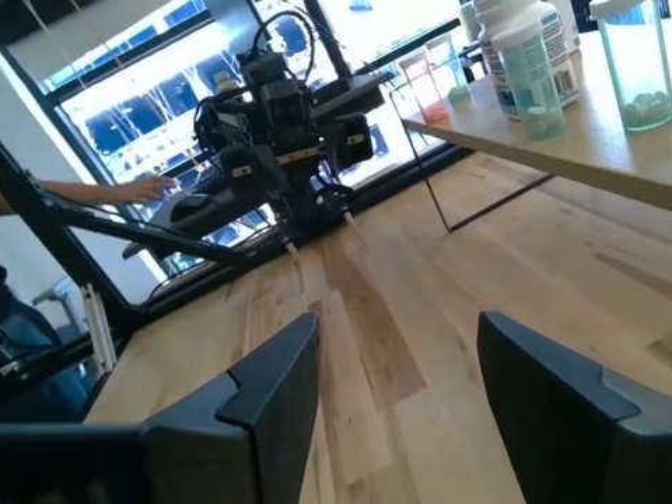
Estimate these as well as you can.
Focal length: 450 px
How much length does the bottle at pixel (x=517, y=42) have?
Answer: About 2.7 inches.
